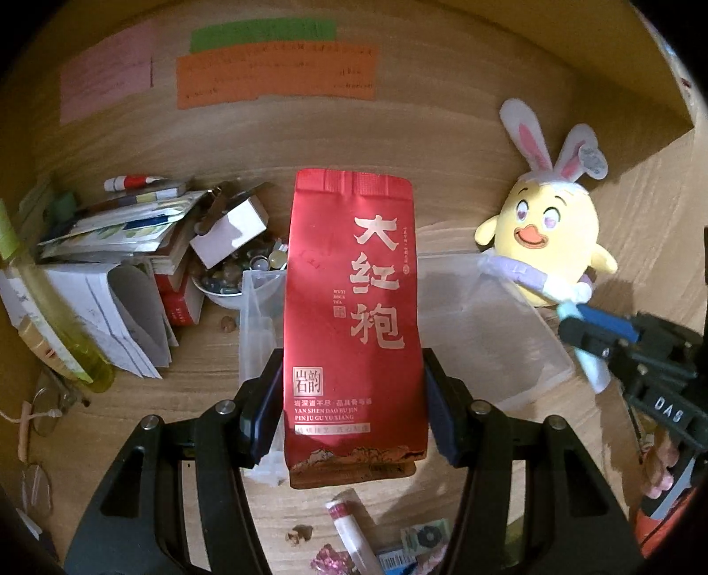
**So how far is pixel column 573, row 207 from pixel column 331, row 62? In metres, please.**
About 0.313m.

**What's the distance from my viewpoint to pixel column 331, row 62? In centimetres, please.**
It's about 20.2cm away.

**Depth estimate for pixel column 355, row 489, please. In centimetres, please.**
About 16.4cm from the camera.

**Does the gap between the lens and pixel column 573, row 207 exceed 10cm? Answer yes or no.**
yes

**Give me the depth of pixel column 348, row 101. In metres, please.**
It's roughly 0.234m from the lens.

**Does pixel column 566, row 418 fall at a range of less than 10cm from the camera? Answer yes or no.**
no

